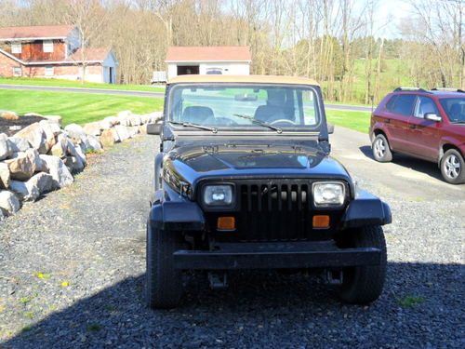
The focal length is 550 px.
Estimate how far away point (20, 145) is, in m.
8.133
